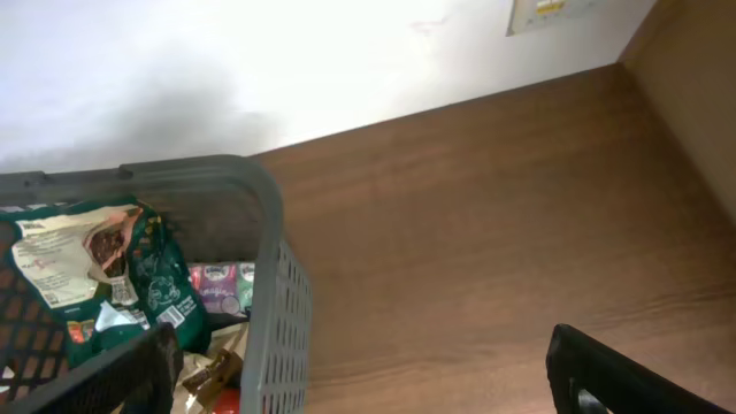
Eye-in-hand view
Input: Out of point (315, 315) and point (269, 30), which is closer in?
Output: Point (269, 30)
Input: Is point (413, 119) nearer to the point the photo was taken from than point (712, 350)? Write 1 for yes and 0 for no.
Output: 0
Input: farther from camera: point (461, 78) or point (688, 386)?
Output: Point (461, 78)
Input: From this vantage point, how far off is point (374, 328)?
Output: 541 mm
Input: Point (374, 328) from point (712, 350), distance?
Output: 433 mm
